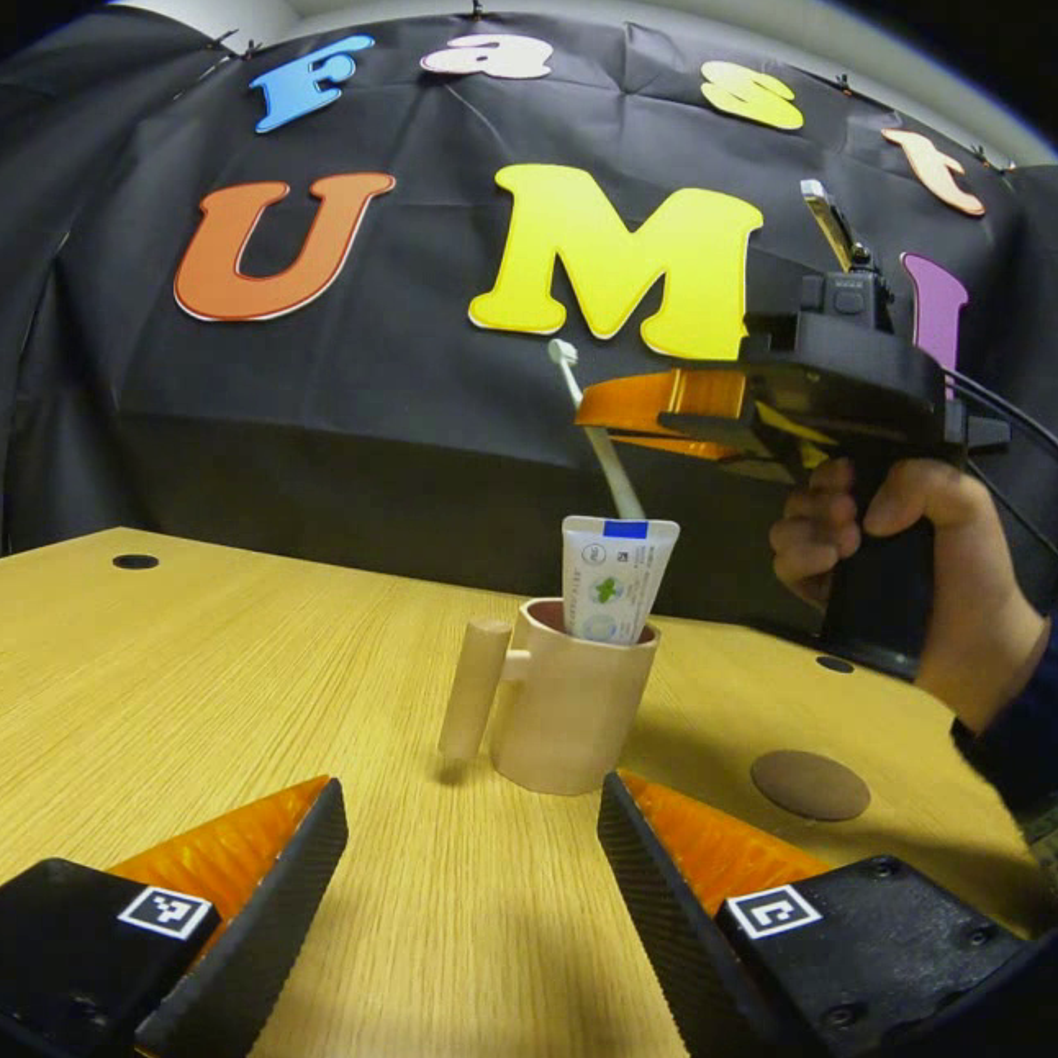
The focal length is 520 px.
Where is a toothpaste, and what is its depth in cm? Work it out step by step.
Pixel: (618, 578)
Edges: (564, 578), (661, 583)
Apparent size = sqrt((661 - 564)^2 + (583 - 578)^2) = 97 px
True size ≈ 4.1 cm
Distance = focal length * true size / apparent size = 520 * 4.1 / 97 = 22.0 cm
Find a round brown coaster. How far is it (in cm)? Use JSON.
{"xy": [808, 785], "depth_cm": 25.3}
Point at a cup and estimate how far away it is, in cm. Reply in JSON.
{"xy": [575, 708], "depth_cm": 22.3}
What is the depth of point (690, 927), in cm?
6.6
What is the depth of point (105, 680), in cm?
23.3
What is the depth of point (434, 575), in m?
0.571
